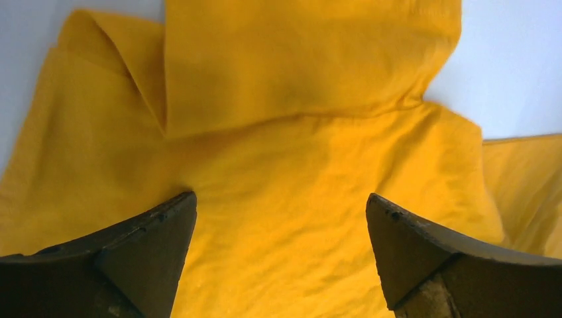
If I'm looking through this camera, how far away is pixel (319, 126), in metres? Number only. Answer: 0.163
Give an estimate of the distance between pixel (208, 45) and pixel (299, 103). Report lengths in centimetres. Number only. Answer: 5.4
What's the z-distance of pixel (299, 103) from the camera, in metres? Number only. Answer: 0.154
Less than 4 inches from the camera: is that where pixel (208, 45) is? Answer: no
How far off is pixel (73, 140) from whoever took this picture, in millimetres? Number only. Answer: 121
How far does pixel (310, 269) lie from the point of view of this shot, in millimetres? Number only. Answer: 200
